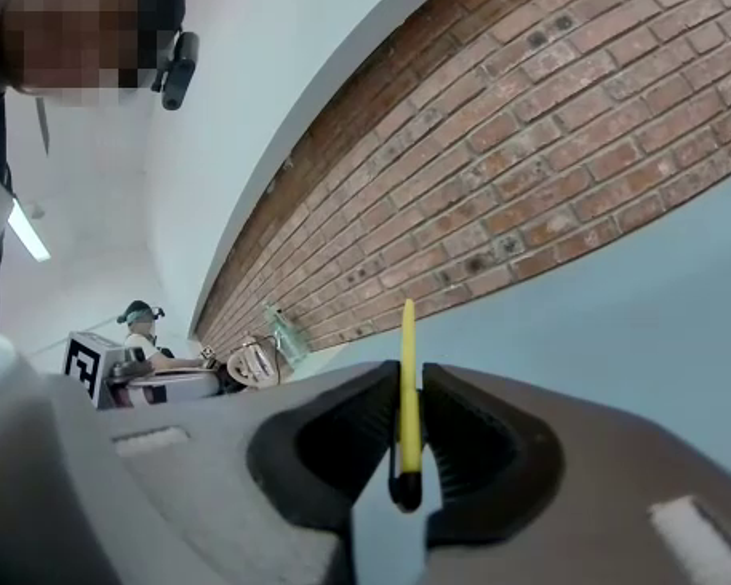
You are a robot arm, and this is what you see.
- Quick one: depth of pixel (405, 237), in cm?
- 61.6 cm
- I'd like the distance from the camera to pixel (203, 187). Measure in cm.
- 99.5 cm
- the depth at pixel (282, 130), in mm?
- 571 mm
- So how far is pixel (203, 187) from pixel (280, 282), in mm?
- 575 mm
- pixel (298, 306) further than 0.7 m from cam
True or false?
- true
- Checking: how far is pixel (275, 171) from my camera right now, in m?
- 0.760 m
